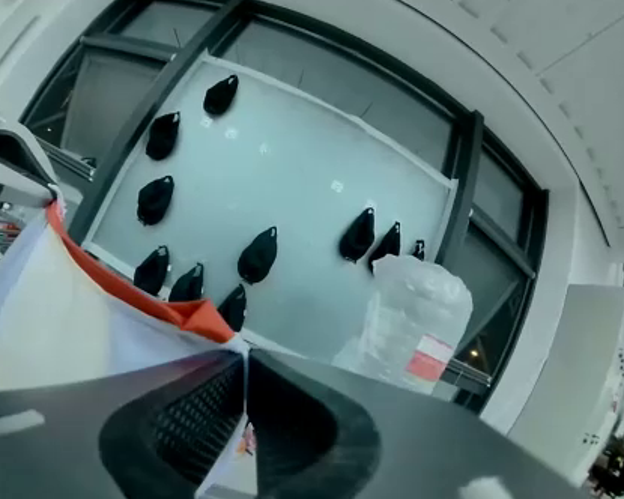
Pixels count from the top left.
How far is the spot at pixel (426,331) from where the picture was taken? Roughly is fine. 55 centimeters
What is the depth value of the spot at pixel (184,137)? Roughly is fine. 92 centimeters
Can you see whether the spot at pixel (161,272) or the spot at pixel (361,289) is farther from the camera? the spot at pixel (361,289)
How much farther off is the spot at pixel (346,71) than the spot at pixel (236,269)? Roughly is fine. 23 centimeters
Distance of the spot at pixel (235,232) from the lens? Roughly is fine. 98 centimeters
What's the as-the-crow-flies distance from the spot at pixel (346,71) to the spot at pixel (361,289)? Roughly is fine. 125 centimeters
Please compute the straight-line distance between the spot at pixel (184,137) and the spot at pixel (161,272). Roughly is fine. 67 centimeters
